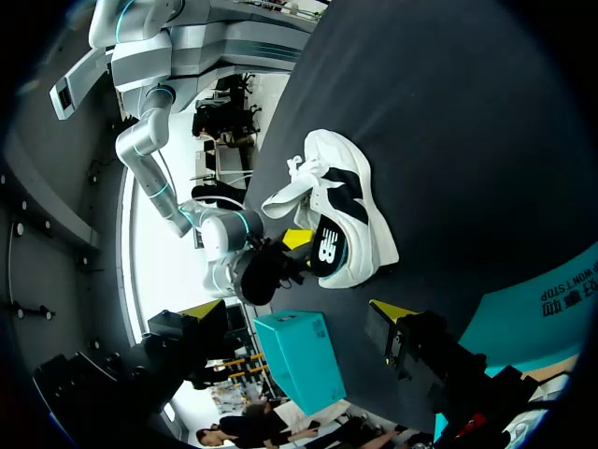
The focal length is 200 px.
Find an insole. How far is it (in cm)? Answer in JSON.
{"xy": [329, 248], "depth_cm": 26.7}
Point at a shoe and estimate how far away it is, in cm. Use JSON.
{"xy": [329, 191], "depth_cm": 28.1}
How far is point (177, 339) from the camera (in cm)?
5.9
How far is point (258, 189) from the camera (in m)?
0.870
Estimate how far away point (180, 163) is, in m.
3.142
